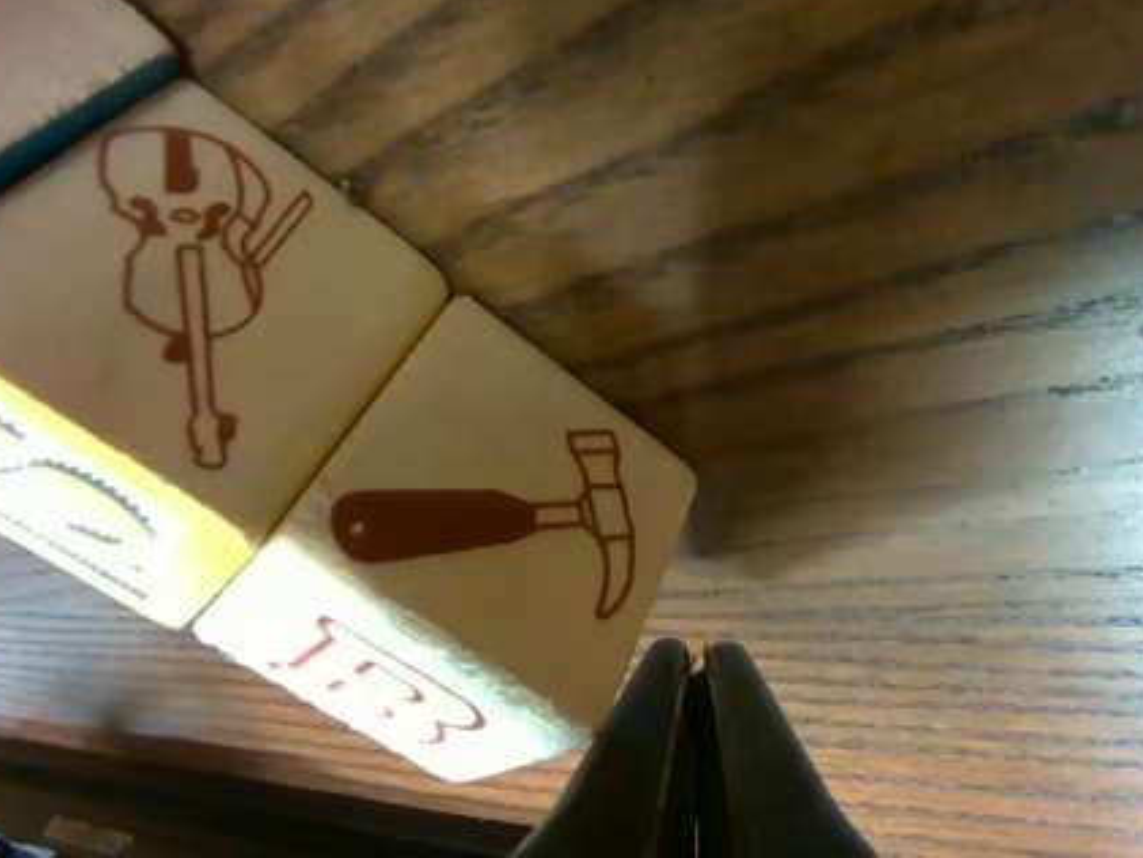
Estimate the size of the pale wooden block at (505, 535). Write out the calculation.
Physical span ≈ 4.0 cm
Edge pixels: (357, 725), (606, 406)
Apparent span = √((606 - 357)² + (725 - 406)²) = 405 px
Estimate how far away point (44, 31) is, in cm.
6.6
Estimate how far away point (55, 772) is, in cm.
29.1
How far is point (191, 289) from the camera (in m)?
0.068
